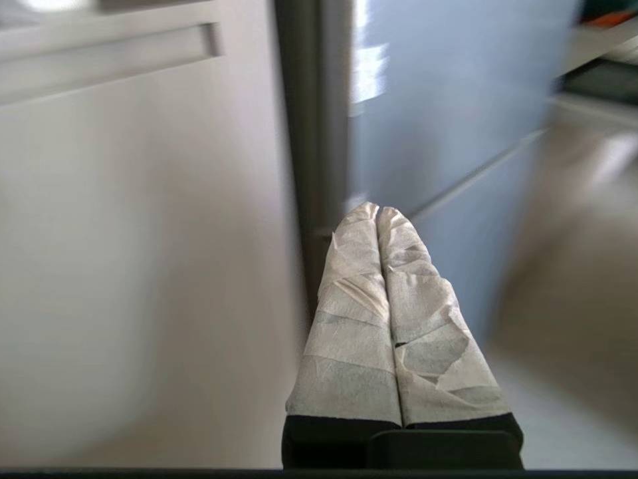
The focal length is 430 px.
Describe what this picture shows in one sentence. Two gripper fingers wrapped in pale tape point towards a blurry indoor scene with a large pale panel on the left and a blue-grey upright surface behind them.
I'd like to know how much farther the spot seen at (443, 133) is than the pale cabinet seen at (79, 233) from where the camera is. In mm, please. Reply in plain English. Something like 217 mm.
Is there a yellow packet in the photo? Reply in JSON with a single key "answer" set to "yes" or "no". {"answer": "no"}
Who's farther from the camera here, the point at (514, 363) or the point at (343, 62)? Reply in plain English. Probably the point at (514, 363).
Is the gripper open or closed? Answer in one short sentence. The gripper is closed.
